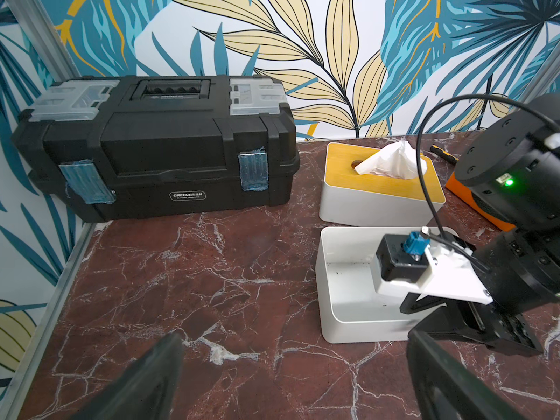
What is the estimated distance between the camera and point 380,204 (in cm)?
41.1

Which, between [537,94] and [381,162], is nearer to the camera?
[381,162]

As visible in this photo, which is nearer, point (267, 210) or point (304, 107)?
point (267, 210)

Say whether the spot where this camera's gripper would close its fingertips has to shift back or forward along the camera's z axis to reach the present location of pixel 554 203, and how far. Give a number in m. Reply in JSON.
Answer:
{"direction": "forward", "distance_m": 0.045}

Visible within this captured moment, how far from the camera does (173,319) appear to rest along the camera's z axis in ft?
1.17

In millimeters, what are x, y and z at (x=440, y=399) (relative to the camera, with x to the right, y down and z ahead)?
(53, 59, 74)

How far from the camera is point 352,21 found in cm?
50.6

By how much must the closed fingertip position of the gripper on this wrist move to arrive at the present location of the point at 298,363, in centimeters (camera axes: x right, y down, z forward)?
(2.0, 14.5, 22.5)

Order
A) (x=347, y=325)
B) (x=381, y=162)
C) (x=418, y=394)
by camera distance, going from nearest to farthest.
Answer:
(x=418, y=394) → (x=347, y=325) → (x=381, y=162)

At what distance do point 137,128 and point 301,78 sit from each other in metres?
0.39

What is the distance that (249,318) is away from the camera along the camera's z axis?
1.171 ft

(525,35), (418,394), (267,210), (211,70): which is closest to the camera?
(418,394)

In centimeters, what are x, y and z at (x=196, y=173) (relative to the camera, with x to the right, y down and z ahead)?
(-13.5, -5.6, 39.4)

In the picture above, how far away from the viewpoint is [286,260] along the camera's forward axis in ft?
1.37

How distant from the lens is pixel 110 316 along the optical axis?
36.0 centimetres

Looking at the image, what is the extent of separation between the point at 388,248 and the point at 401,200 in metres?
0.24

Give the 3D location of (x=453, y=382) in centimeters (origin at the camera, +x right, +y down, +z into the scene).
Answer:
(5.1, 4.7, 6.6)

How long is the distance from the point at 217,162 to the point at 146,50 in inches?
11.79

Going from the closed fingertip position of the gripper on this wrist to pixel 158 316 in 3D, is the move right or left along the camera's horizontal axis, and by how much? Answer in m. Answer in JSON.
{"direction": "left", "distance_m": 0.185}

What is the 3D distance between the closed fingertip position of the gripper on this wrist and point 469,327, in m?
0.19

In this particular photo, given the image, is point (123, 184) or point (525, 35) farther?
point (525, 35)

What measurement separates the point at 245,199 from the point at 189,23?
0.34 meters

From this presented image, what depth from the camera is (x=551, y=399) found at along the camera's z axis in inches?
11.46

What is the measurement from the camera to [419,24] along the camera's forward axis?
1.727 feet

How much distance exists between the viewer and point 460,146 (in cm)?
65.8

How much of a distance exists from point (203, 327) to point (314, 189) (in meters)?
0.33

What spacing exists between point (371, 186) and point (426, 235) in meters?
0.22
